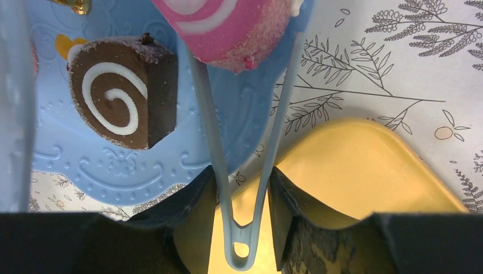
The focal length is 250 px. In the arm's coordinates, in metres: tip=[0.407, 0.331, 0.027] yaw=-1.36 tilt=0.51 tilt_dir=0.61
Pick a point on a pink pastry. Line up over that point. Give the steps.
Pink pastry: pixel (230, 31)
Spot straight below the gripper: (242, 170)
Offset right in the picture ~ 0.005 m (as if seen from straight overhead; perspective puts the point's pixel left of the landing spot)
Offset up in the picture ~ 0.078 m
Picture right, in the arm's axes = (cos(yaw), sin(yaw)) = (cos(-1.36), sin(-1.36)) = (0.209, -0.978)
Picture up, in the arm's axes = (-sin(yaw), cos(yaw)) = (0.978, 0.209)
Move = offset right * picture right + offset up * picture up = 0.005 * (0.209, -0.978) + 0.078 * (0.978, 0.209) = (0.077, 0.011) m
Goal = tip + move = (0.407, 0.331) + (0.077, 0.011) = (0.484, 0.342) m
Distance to move = sqrt(0.077**2 + 0.011**2) = 0.078 m
Already lined up (within 0.02 m)? 0.078 >= 0.02, so no
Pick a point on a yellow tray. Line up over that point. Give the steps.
Yellow tray: pixel (351, 164)
Spot straight below the gripper: (242, 170)
Offset right in the picture ~ 0.065 m
Offset up in the picture ~ 0.001 m
Picture right, in the arm's axes = (cos(yaw), sin(yaw)) = (cos(-1.36), sin(-1.36)) = (0.209, -0.978)
Picture up, in the arm's axes = (-sin(yaw), cos(yaw)) = (0.978, 0.209)
Move = offset right * picture right + offset up * picture up = 0.065 * (0.209, -0.978) + 0.001 * (0.978, 0.209) = (0.015, -0.063) m
Goal = tip + move = (0.407, 0.331) + (0.015, -0.063) = (0.422, 0.268) m
Distance to move = sqrt(0.015**2 + (-0.063)**2) = 0.065 m
Already lined up (within 0.02 m)? 0.065 >= 0.02, so no
